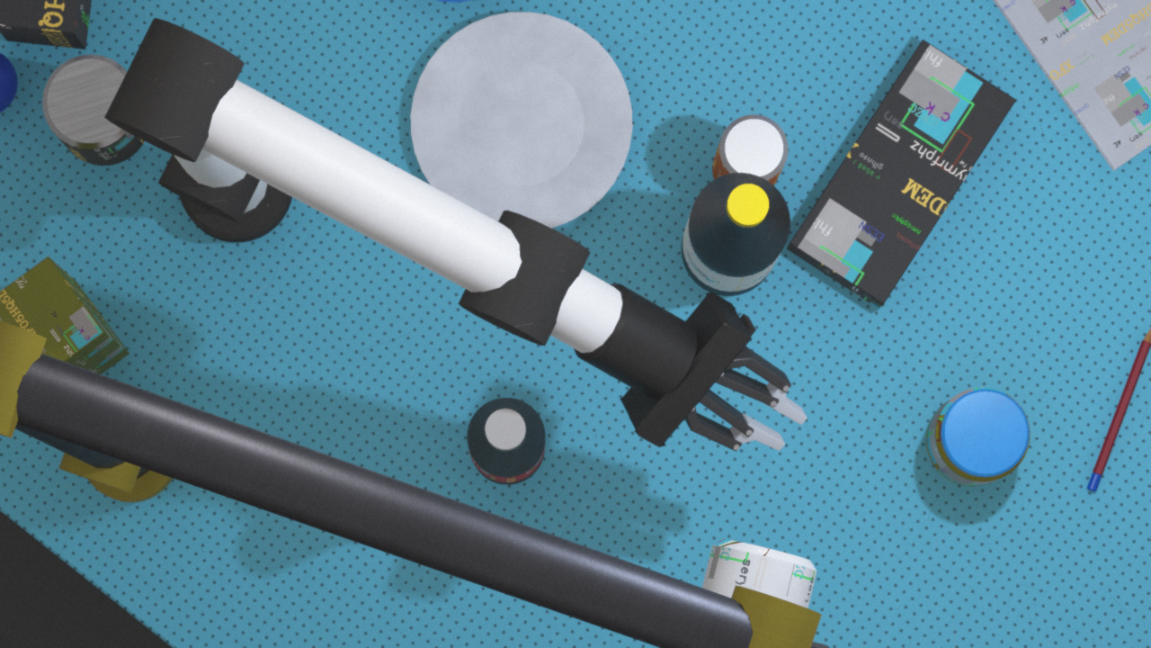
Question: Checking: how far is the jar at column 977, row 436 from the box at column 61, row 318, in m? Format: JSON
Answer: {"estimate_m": 0.71}

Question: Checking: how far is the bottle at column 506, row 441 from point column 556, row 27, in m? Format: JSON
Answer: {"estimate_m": 0.41}

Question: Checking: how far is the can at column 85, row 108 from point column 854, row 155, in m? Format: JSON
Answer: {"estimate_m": 0.61}

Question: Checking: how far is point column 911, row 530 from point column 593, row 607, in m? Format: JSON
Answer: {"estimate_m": 0.75}

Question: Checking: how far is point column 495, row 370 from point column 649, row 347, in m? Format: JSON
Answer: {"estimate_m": 0.34}

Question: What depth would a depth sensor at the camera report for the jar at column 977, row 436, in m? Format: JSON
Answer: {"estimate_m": 3.11}

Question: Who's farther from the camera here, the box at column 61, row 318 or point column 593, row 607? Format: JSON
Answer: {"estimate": "box at column 61, row 318"}

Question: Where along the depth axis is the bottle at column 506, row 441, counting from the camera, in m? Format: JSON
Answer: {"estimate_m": 2.98}

